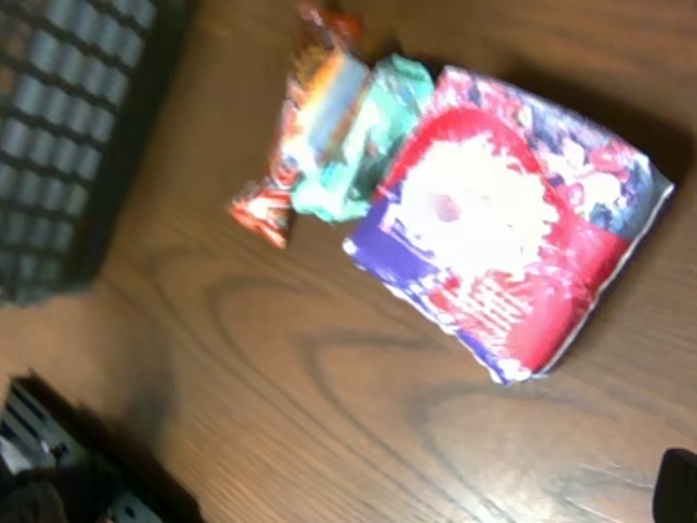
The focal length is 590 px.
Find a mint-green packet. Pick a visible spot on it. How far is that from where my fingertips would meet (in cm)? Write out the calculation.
Where the fingertips would meet: pixel (341, 515), depth: about 9.5 cm
Mint-green packet: pixel (334, 193), depth: about 36.7 cm
Forward = object depth - fingertip depth = 36.7 - 9.5 = 27.2 cm
Right of the fingertips: about -0.5 cm
Down from the fingertips: about -10.2 cm
Total distance = sqrt(forward^2 + right^2 + down^2) = sqrt(27.2^2 + (-0.5)^2 + (-10.2)^2) = 29.1 cm
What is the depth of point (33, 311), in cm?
64.7
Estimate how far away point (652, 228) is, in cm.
29.8
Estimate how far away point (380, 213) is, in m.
0.321
